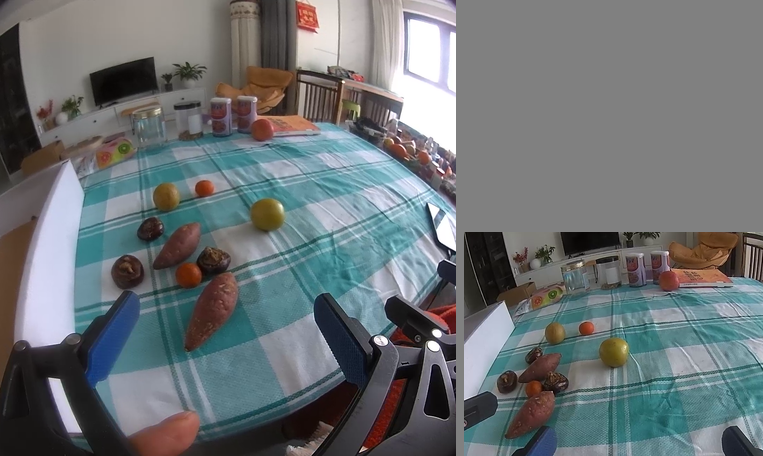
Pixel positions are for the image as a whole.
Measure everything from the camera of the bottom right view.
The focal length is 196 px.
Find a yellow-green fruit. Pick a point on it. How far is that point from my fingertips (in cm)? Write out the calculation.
Where the fingertips would meet: pixel (640, 424), depth ≈ 12.9 cm
Yellow-green fruit: pixel (613, 352), depth ≈ 31.0 cm
Forward = object depth − fingertip depth = 31.0 − 12.9 = 18.1 cm
Right of the fingertips ≈ -4.0 cm
Down from the fingertips ≈ -6.6 cm
Total distance = √(forward² + right² + down²) = √(18.1² + (-4.0)² + (-6.6)²) = 19.7 cm
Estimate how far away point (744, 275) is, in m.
2.018
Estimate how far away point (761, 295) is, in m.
0.542
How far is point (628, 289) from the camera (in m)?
0.636
